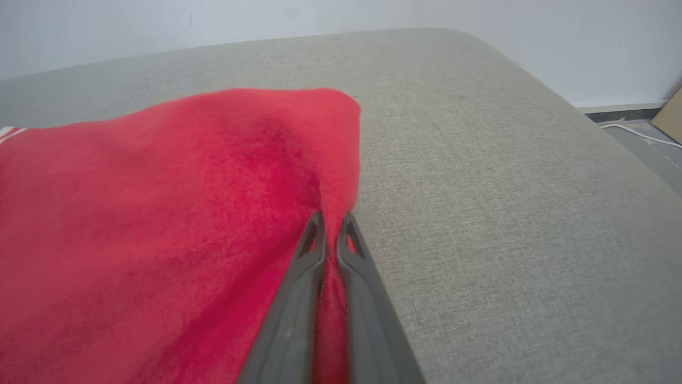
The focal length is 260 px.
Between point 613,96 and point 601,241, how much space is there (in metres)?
0.84

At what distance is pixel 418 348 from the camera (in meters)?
0.11

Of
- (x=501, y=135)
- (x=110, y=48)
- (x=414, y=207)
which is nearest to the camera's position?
(x=414, y=207)

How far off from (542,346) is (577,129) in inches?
6.79

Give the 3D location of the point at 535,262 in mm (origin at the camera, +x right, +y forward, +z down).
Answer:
(100, 131, 37)

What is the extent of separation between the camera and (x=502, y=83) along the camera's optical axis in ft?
0.78

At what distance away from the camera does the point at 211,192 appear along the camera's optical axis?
128 millimetres

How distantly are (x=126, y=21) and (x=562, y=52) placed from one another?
0.87m

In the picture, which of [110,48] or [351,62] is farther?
[110,48]

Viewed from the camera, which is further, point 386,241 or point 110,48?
point 110,48

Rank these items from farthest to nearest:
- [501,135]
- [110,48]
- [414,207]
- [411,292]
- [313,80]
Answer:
[110,48]
[313,80]
[501,135]
[414,207]
[411,292]

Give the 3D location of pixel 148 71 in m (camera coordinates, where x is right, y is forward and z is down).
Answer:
(-0.185, 0.249, -0.116)

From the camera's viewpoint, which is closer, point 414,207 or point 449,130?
point 414,207

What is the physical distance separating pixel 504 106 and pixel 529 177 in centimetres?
7.9

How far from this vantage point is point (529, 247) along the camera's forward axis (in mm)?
135

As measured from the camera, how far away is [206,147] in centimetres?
13.9

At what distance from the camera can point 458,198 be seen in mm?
153

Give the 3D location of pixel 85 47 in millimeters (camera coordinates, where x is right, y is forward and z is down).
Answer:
(-454, 446, -256)

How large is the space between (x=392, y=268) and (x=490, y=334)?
0.164ft

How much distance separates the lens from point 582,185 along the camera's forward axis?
6.32 inches

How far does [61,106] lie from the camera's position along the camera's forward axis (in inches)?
8.29

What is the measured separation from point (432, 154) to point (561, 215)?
80mm

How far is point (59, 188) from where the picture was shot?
130mm
